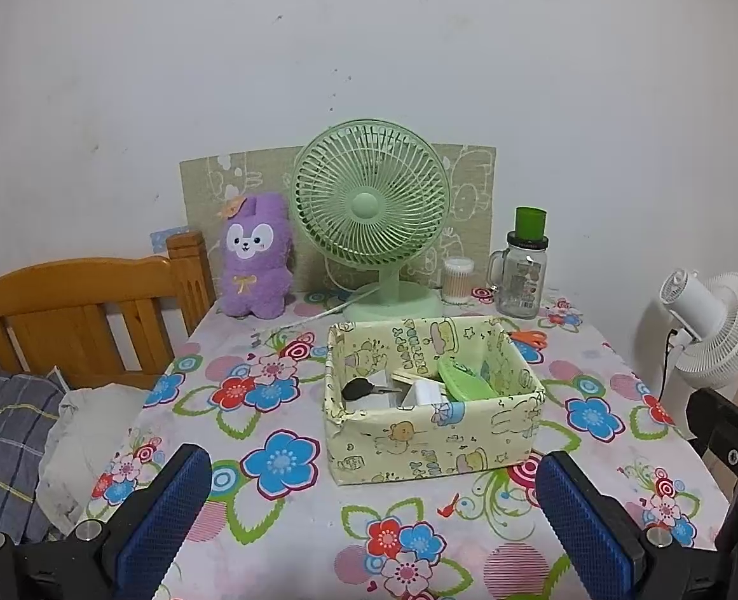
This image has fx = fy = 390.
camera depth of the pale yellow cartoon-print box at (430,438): 31.8 centimeters.
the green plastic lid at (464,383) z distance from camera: 39.6 centimeters.
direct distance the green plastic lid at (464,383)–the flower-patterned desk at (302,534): 22.3 centimeters.
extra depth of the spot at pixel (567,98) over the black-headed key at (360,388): 20.3 centimeters.
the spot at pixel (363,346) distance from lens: 44.7 centimeters.
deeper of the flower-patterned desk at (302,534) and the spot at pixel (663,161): The spot at pixel (663,161).
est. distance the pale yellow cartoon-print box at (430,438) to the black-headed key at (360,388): 11.8 centimeters.
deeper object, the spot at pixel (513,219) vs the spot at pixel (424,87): The spot at pixel (513,219).
